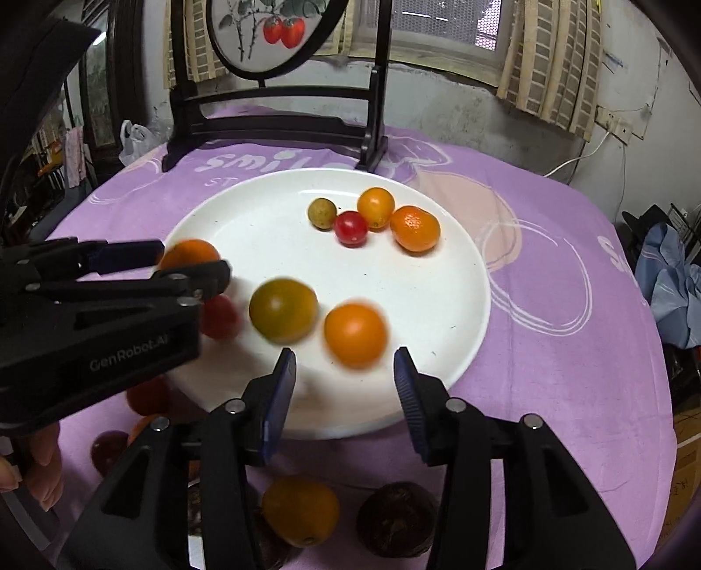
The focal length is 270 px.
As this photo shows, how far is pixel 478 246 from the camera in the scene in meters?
0.239

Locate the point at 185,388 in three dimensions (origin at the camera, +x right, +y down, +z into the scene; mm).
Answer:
(-84, 53, 115)

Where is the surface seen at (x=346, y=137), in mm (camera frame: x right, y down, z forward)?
(-1, -202, 326)

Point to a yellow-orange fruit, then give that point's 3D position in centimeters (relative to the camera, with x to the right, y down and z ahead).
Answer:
(300, 511), at (-2.0, 9.7, 8.5)

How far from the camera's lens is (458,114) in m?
0.729

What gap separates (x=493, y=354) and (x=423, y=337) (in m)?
0.057

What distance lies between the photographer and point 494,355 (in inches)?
6.74

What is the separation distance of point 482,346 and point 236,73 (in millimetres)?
478

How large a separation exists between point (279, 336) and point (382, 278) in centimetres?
9.5

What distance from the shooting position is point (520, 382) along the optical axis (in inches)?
6.13

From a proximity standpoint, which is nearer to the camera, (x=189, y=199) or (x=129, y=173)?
(x=189, y=199)

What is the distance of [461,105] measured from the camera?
701 millimetres

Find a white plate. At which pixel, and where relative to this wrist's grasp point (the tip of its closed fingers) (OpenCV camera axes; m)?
[245, 228], offset (-0.098, -0.092, 0.112)

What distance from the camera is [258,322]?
0.496 ft

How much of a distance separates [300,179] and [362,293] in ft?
0.485

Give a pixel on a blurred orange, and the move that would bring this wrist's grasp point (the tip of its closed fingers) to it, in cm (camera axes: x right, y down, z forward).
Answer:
(355, 334), offset (0.3, -1.1, 1.1)

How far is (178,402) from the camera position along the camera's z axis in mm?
139

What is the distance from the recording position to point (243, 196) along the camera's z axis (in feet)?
0.810

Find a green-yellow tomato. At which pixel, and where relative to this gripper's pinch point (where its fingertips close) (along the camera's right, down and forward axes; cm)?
(284,309), offset (-3.6, -2.4, 1.9)

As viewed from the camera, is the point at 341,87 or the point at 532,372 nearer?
the point at 532,372

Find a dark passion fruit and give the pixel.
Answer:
[396,520]

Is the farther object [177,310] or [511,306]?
[511,306]
